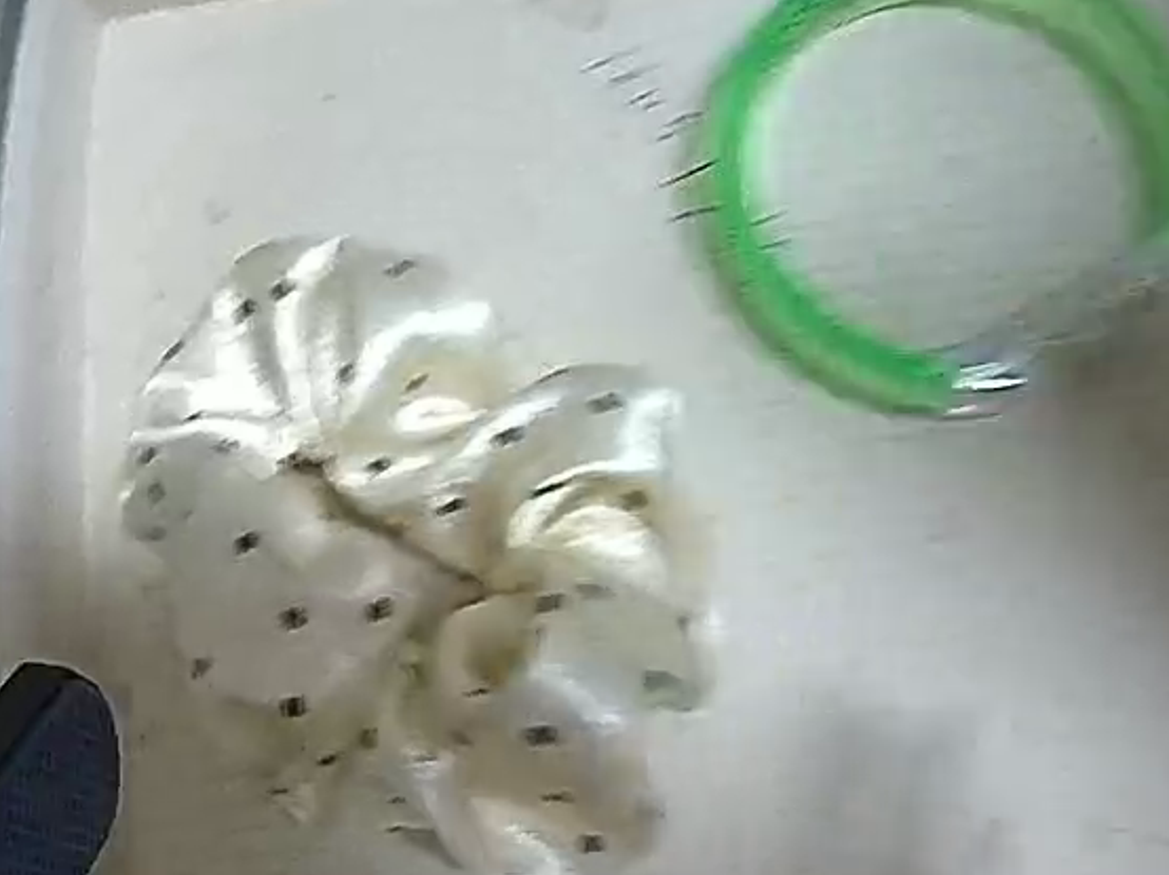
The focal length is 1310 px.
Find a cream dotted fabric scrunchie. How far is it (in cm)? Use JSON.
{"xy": [433, 559], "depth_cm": 15.7}
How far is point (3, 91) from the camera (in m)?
0.187
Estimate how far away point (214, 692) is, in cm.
15.1
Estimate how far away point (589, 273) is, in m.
0.201
